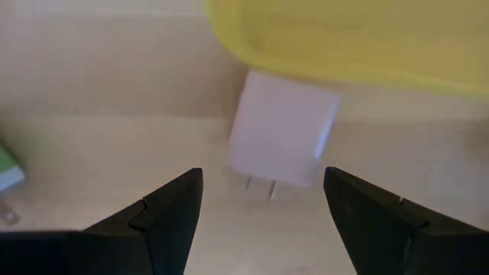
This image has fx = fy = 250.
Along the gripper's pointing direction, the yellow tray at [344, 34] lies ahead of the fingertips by 33 mm.
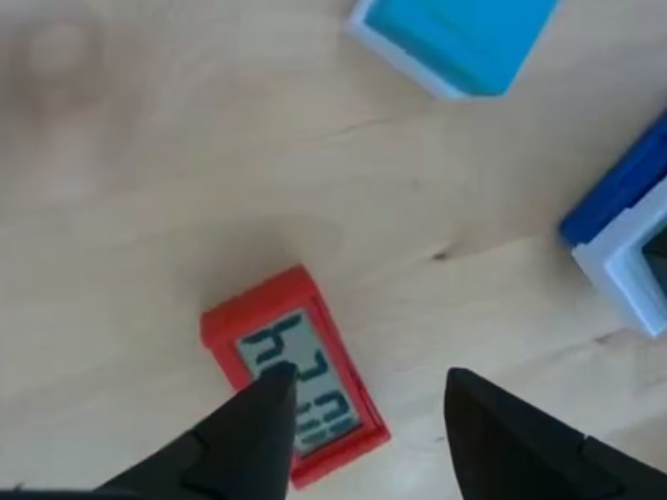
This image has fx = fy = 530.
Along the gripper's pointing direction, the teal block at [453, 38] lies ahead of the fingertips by 32 mm.
